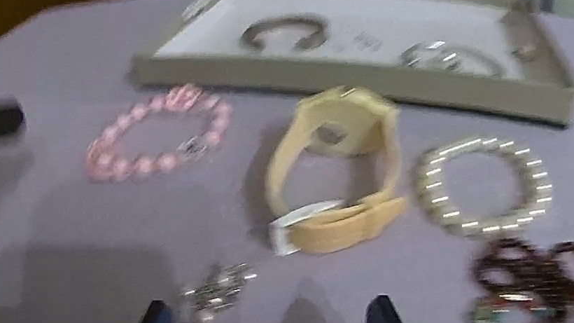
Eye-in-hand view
**Question:** What depth would a depth sensor at the camera report for the beige watch? No need to be exact.
**Answer:** Close to 199 millimeters.

**Question:** Width across the beige watch, please. No need to be exact.
**Answer:** Roughly 57 millimeters.

